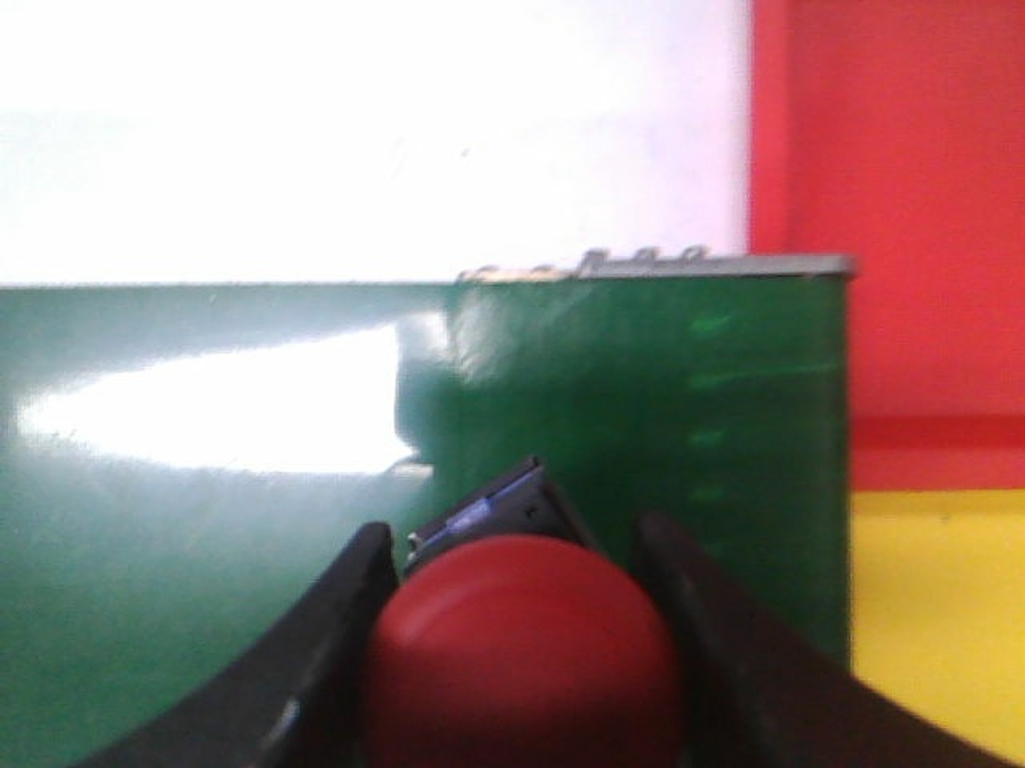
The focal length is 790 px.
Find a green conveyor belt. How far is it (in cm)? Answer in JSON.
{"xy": [209, 480], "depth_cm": 20.5}
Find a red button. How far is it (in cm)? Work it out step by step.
Position in the image: (521, 656)
Edges: (370, 651), (671, 651)
Size in the image = 671 - 370 = 301 px
Real size: about 3.4 cm
Depth = focal length * real size / size in the image = 790 * 3.4 / 301 = 8.9 cm
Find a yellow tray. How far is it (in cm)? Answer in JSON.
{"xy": [945, 616], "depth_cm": 28.3}
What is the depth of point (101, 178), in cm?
27.9
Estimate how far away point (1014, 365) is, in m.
0.290
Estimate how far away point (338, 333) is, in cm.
20.9
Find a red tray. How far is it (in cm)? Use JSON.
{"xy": [889, 208], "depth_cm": 29.6}
